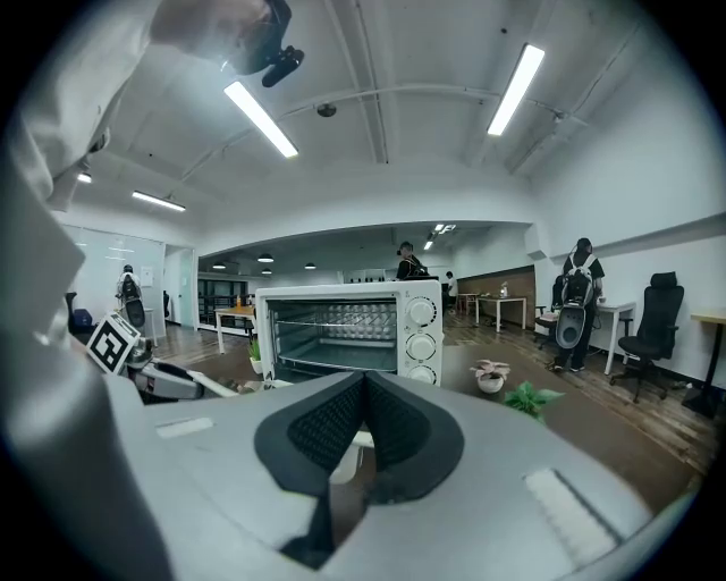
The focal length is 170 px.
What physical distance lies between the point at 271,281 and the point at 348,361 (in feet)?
16.99

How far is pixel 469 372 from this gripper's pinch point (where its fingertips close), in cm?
48.8

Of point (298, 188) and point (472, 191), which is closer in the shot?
point (472, 191)

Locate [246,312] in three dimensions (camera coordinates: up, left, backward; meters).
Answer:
(-0.333, 1.606, -2.042)

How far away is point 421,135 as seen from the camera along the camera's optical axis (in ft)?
6.63

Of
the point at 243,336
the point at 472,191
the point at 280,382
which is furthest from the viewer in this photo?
the point at 243,336

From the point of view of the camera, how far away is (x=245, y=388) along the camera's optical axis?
37.0 cm

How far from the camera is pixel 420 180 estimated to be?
8.212 feet

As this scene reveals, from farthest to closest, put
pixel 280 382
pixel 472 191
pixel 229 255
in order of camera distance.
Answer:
pixel 229 255
pixel 472 191
pixel 280 382

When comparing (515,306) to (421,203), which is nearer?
(421,203)

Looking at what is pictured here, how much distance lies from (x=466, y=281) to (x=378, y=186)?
13.058ft

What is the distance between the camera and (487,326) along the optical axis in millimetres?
3526

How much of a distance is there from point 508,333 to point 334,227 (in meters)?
3.95

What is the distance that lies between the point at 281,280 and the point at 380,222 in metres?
3.48

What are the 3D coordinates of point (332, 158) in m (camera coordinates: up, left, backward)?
(2.329, 0.580, -2.618)

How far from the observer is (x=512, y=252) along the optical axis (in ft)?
9.30

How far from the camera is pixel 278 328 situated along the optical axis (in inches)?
16.48

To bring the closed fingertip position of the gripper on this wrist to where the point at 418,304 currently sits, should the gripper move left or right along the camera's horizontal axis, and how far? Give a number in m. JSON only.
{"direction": "right", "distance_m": 0.094}

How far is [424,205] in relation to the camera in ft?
8.23

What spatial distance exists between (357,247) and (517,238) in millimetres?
3733

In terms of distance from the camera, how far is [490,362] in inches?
13.52

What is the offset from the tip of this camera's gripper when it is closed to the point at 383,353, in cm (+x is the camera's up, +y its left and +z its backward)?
(-13.4, -6.0, -36.4)

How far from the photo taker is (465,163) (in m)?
2.31

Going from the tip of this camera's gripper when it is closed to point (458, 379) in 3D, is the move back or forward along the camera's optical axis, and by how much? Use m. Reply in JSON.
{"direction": "forward", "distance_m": 0.295}

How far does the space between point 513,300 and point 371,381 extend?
414.3 cm

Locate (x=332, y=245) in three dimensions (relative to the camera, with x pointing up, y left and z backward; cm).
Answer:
(117.2, 89.2, -460.6)

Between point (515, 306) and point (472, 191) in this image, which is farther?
point (515, 306)
